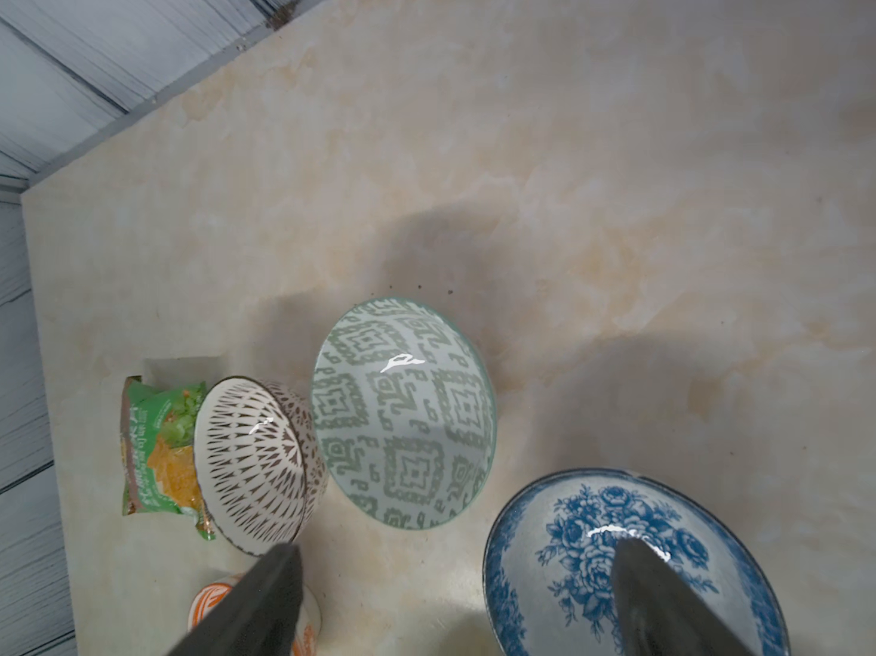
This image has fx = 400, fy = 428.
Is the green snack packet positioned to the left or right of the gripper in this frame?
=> left
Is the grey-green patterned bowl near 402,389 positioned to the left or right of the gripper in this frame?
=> left
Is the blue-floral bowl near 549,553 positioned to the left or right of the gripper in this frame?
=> right
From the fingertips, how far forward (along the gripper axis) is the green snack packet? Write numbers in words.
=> twenty-two centimetres
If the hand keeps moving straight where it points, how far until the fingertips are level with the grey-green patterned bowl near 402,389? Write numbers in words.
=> fifteen centimetres
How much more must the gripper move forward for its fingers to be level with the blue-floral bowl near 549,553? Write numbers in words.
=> seven centimetres
